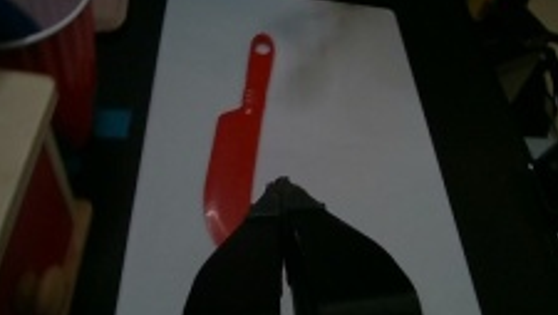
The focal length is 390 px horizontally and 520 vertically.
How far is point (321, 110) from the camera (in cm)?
39.0
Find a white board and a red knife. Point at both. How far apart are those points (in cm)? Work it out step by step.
White board: pixel (343, 120), depth ≈ 38.8 cm
Red knife: pixel (234, 155), depth ≈ 33.8 cm
Offset in the image plane ≈ 10.7 cm
Depth offset = 38.8 - 33.8 = 5.0 cm
Straight-line distance = √(offset in the image plane² + depth offset²) = √(10.7² + 5.0²) = 11.8 cm
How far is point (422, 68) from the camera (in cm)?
45.1
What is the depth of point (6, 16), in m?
0.206
